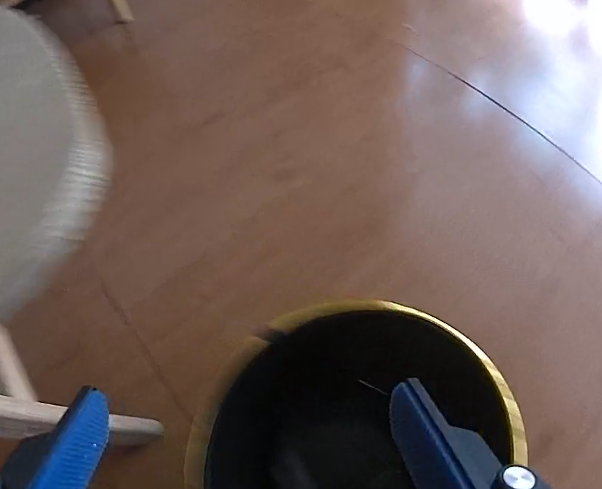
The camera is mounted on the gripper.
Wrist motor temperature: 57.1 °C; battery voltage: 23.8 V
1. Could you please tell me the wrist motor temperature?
The wrist motor temperature is 57.1 °C.
2. Estimate how far pixel <551, 131> lies from the bin at <356, 460> in the physical scene. A rough figure will do. Write numbers in words.
seventy-two centimetres
3. Pixel <269, 146> is it farther from camera than the bin at <356, 460>? True or false?
true
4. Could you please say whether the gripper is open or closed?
The gripper is open, with its two fingers well apart.
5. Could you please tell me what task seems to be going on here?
The gripper seems to be reaching over a round black bin, perhaps to drop something in or take something out.
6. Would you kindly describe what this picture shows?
The picture looks down past two blue gripper fingers at a round black bin with a gold-coloured rim on a shiny brown floor, with a rounded grey-beige piece of furniture and pale wooden legs at the left.
7. How far back from the lens is pixel <420, 337>? A rough figure will do. Write numbers in words.
thirty-six centimetres
